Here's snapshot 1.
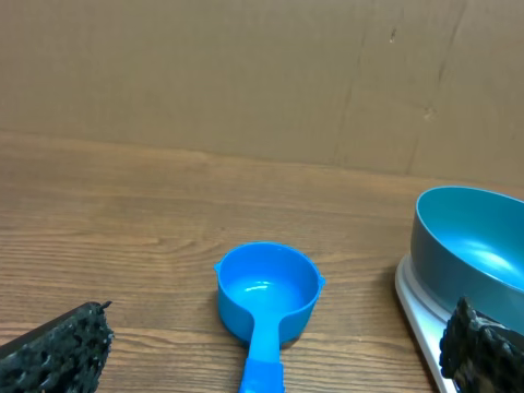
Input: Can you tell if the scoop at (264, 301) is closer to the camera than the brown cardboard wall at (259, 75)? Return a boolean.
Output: true
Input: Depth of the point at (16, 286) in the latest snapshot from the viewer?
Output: The range from the camera to the point at (16, 286) in the latest snapshot is 12.4 in.
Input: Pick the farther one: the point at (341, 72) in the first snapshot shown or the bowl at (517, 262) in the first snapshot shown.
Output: Out of the point at (341, 72) in the first snapshot shown and the bowl at (517, 262) in the first snapshot shown, the one further from the camera is the point at (341, 72) in the first snapshot shown.
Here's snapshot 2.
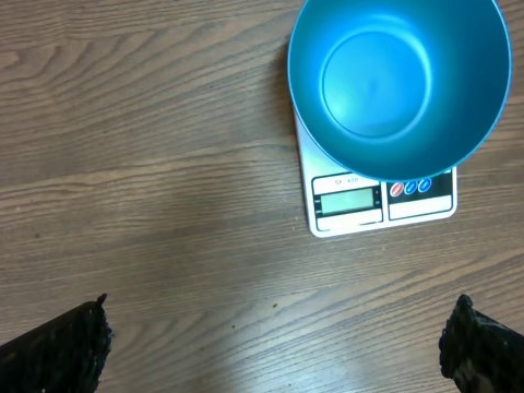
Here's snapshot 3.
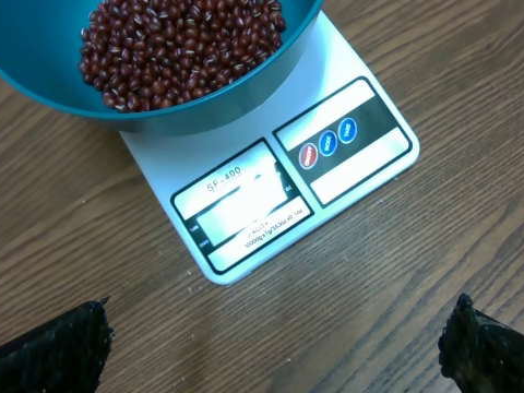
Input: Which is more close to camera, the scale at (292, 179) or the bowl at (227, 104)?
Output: For the scale at (292, 179) versus the bowl at (227, 104), closer to the camera is the bowl.
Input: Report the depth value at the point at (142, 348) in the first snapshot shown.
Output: The point at (142, 348) in the first snapshot shown has a depth from the camera of 10.9 in.
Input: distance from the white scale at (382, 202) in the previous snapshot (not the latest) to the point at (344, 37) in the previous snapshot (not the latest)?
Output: The straight-line distance between the white scale at (382, 202) in the previous snapshot (not the latest) and the point at (344, 37) in the previous snapshot (not the latest) is 6.2 in.
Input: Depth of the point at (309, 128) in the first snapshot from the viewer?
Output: The camera depth at the point at (309, 128) in the first snapshot is 23.5 in.
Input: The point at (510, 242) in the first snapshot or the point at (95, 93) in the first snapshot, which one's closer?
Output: In the depth comparison of the point at (95, 93) in the first snapshot and the point at (510, 242) in the first snapshot, the closer one is the point at (510, 242) in the first snapshot.
